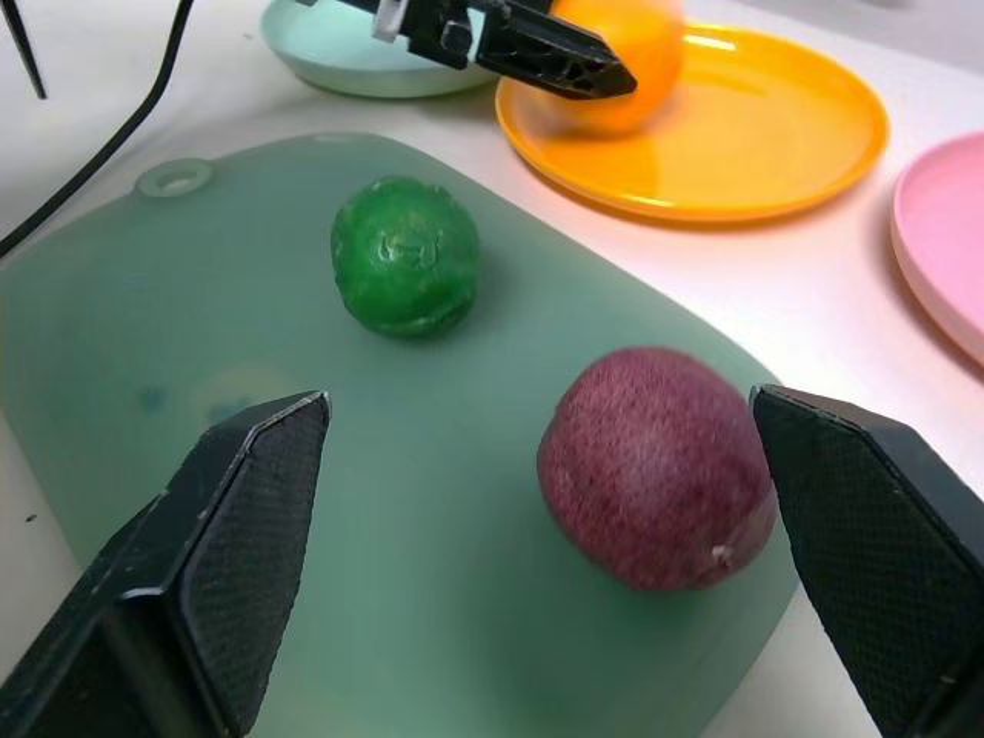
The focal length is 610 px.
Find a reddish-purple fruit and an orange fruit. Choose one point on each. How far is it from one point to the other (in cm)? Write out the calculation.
Reddish-purple fruit: at (651, 460), depth: about 13.9 cm
Orange fruit: at (640, 29), depth: about 28.6 cm
Difference in the image plane: about 18.6 cm
Depth difference = 28.6 - 13.9 = 14.7 cm
Straight-line distance = sqrt(difference in the image plane^2 + depth difference^2) = sqrt(18.6^2 + 14.7^2) = 23.7 cm
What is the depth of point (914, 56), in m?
0.378
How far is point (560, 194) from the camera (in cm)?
29.0
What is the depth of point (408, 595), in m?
0.162
